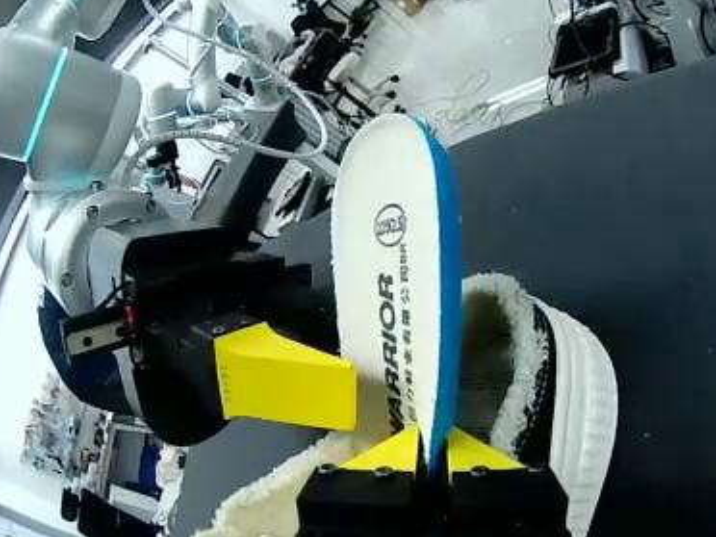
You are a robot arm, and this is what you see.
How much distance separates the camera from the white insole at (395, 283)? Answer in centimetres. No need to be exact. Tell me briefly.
The distance from the camera to the white insole at (395, 283) is 11 centimetres.

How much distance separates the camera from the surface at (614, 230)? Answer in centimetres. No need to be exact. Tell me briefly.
The distance from the camera to the surface at (614, 230) is 15 centimetres.

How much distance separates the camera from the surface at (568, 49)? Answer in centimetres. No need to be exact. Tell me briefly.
The distance from the camera to the surface at (568, 49) is 85 centimetres.

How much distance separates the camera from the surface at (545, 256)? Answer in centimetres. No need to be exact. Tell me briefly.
The distance from the camera to the surface at (545, 256) is 18 centimetres.

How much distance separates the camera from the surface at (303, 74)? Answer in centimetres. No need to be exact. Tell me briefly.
The distance from the camera to the surface at (303, 74) is 211 centimetres.

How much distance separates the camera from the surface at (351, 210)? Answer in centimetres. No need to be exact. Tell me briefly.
The distance from the camera to the surface at (351, 210) is 13 centimetres.

